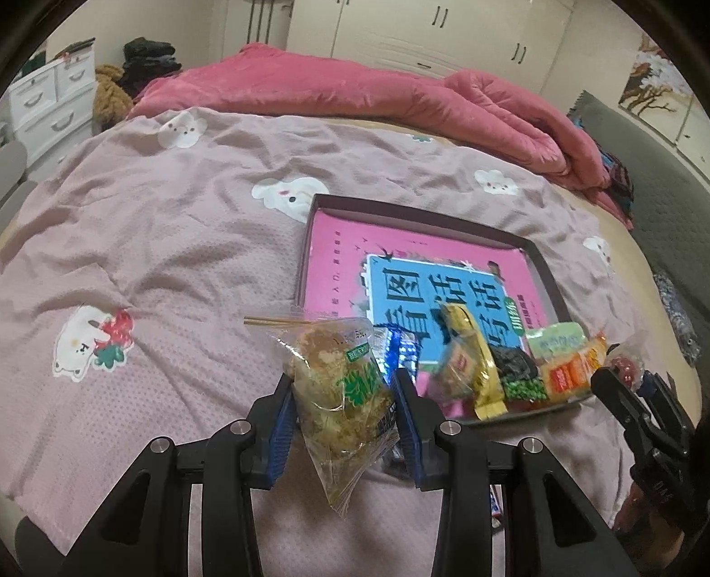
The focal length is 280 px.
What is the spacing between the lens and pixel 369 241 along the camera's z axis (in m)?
0.294

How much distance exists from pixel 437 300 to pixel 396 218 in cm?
10.8

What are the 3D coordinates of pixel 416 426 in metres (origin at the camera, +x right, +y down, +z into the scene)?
(0.020, 0.043, 0.079)

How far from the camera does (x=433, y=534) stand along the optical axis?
135 millimetres

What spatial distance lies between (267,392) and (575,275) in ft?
1.443

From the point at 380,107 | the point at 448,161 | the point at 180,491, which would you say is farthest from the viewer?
the point at 380,107

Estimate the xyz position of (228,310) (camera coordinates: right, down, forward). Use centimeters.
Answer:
(-10.4, 1.7, 21.2)

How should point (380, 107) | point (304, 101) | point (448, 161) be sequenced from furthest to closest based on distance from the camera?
point (380, 107) > point (304, 101) > point (448, 161)

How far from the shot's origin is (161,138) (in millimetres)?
316

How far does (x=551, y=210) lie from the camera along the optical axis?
1.525 feet

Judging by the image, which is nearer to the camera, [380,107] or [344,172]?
[344,172]

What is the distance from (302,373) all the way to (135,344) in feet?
0.559

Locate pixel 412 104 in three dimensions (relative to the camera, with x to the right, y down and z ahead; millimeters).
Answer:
(144, -458, 575)

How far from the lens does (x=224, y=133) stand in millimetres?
356

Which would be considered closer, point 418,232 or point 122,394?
point 122,394

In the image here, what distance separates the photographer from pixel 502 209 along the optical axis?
1.249ft

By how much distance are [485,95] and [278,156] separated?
0.833 m

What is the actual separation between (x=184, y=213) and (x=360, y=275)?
0.200 metres

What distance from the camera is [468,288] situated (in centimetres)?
28.4

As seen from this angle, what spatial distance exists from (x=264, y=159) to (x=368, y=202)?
0.542ft

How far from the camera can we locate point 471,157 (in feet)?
1.531

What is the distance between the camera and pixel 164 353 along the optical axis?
16.5cm

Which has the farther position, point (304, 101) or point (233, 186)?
point (304, 101)
